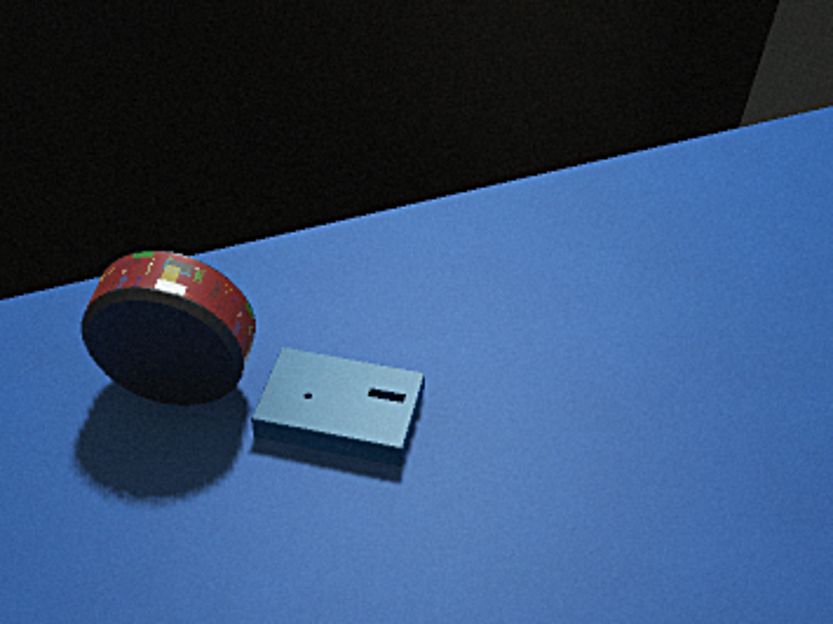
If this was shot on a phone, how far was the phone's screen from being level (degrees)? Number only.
45
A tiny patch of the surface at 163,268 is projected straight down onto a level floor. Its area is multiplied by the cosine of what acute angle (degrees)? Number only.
4
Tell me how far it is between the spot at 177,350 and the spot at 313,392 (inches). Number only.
2.9
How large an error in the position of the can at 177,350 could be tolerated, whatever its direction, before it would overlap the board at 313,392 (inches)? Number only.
0.5
